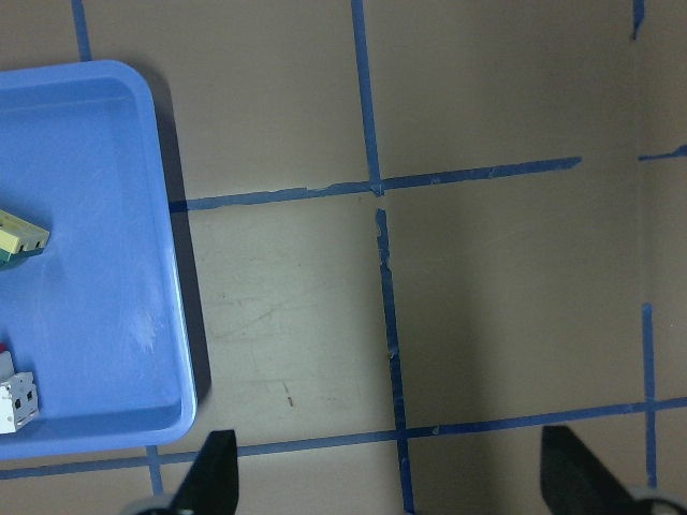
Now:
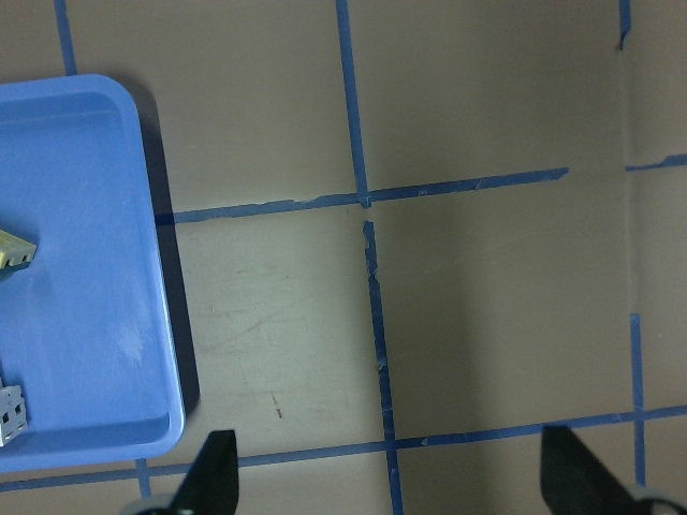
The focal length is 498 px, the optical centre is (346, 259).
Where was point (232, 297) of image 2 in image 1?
[244, 285]
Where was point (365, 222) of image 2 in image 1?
[377, 210]
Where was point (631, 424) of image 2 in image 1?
[642, 414]
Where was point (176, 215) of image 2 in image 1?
[189, 202]
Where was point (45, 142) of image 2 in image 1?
[59, 128]
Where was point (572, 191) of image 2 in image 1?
[585, 180]
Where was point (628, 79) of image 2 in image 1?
[641, 69]
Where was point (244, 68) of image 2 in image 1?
[258, 55]
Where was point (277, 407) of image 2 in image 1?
[288, 395]
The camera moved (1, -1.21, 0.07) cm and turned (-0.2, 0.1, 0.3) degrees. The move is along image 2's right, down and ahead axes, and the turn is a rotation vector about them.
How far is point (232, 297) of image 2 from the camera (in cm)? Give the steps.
Match in image 1: (244, 285)
Lens distortion: small
Without the rotation = (244, 285) rotated by (0.2, -0.1, -0.3) degrees = (243, 284)
Shift in y = 284 − 297 = -13 px
Pixels from centre = 284 − 259 = 25 px
Depth = (focal length × move down − pixels from centre × move ahead) / shift = (498 × (-1.21) − 25 × 0.07) / (-13) = (-602.58 − 1.75) / (-13) = -604.33 / (-13) = 46.5 cm
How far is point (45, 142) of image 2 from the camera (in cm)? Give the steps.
Match in image 1: (59, 128)
Lens distortion: small
Without the rotation = (59, 128) rotated by (0.2, -0.1, -0.3) degrees = (57, 128)
Shift in y = 128 − 142 = -14 px
Pixels from centre = 128 − 259 = -131 px
Depth = (focal length × move down − pixels from centre × move ahead) / shift = (498 × (-1.21) − (-131) × 0.07) / (-14) = (-602.58 − (-9.17)) / (-14) = -593.41 / (-14) = 42.4 cm
